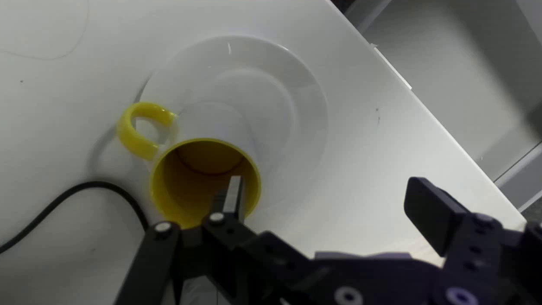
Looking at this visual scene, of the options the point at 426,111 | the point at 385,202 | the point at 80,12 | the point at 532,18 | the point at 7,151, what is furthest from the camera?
the point at 532,18

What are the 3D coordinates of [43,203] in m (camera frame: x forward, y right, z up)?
(0.323, -0.232, -0.052)

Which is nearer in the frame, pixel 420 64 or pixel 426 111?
pixel 426 111

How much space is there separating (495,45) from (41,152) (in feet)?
2.210

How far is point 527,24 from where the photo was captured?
533mm

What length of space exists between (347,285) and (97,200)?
0.322m

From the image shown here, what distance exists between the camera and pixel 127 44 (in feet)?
0.883

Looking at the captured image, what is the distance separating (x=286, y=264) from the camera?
0.286ft

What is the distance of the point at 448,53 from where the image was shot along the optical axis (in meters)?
0.536

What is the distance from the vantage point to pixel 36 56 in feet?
0.865

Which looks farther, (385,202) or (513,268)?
(385,202)

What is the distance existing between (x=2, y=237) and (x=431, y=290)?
41.3 cm

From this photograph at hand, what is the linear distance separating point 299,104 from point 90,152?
8.20 inches

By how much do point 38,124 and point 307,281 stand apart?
0.308 meters

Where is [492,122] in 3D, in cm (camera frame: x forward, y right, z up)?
(61.4, 43.0, 5.8)

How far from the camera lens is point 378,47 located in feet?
1.684

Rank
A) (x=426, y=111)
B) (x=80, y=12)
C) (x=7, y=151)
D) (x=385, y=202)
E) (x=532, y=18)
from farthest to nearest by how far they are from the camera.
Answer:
(x=532, y=18)
(x=385, y=202)
(x=426, y=111)
(x=7, y=151)
(x=80, y=12)

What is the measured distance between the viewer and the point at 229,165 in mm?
319

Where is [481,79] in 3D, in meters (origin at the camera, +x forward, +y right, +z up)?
(0.568, 0.378, 0.131)

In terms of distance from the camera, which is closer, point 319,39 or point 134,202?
point 319,39

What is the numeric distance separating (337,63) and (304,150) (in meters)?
0.093

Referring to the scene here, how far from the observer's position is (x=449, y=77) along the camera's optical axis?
55.7cm

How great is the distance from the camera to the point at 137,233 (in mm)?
355
